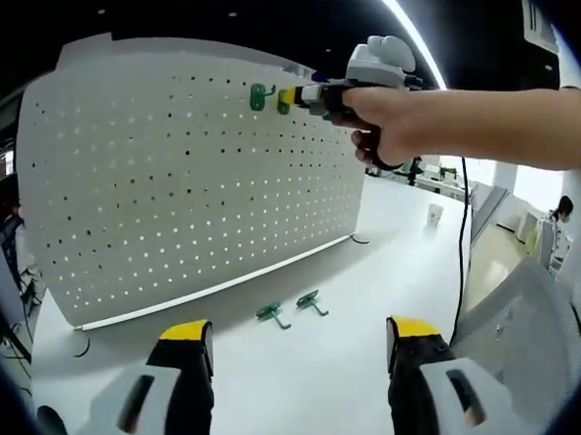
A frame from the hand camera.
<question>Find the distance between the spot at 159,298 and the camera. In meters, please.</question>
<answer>0.262</answer>
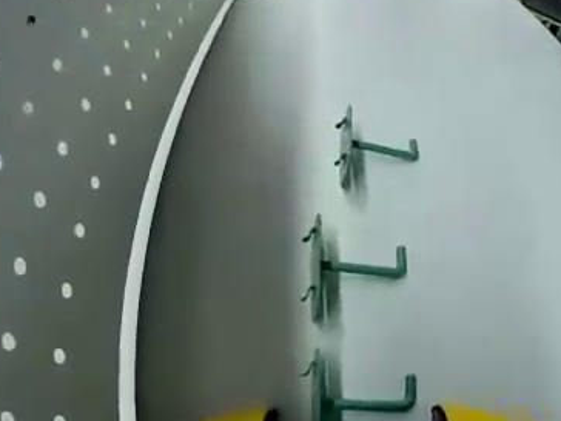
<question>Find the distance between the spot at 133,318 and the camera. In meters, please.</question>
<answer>0.149</answer>
